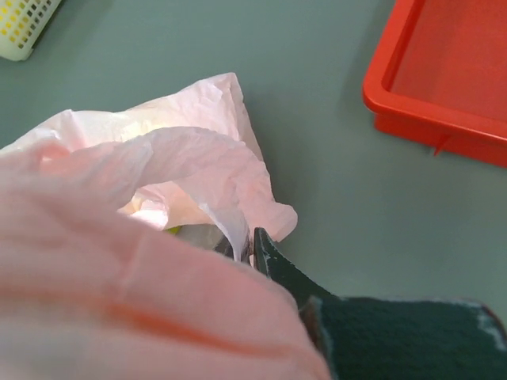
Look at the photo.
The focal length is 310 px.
### Which way is the plastic bag seen at (175, 160), left or right of the gripper jaws?
left

### 8.3 centimetres forward along the gripper axis — would that still leave it short of the plastic bag seen at (175, 160)?
nope

